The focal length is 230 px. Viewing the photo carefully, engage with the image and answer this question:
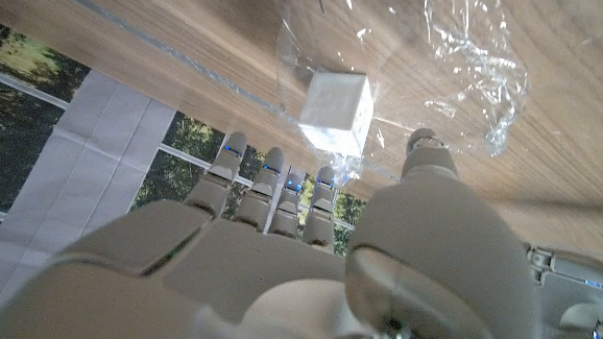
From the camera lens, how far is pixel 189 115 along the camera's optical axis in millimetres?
532

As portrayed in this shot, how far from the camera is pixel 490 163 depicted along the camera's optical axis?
25.8 centimetres

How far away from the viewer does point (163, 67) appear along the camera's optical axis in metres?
0.354

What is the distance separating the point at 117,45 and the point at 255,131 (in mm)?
223

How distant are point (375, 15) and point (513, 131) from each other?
0.163 meters

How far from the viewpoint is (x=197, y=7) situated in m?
0.213

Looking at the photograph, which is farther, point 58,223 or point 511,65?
point 58,223

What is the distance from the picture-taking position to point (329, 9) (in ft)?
0.535

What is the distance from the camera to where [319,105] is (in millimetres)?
213

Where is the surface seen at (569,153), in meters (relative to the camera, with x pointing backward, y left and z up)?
(-0.196, -0.246, 0.013)

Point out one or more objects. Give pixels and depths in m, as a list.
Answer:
- cube (336, 103): 0.208 m
- wrap (459, 67): 0.162 m

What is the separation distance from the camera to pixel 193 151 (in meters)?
0.542

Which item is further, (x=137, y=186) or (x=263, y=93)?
(x=137, y=186)

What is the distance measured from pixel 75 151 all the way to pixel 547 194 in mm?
758

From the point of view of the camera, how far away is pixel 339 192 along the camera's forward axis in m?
0.684

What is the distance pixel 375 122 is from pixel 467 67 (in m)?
0.119

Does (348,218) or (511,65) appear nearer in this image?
(511,65)

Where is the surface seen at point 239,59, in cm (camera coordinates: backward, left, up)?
(-26.1, 6.6, 10.9)
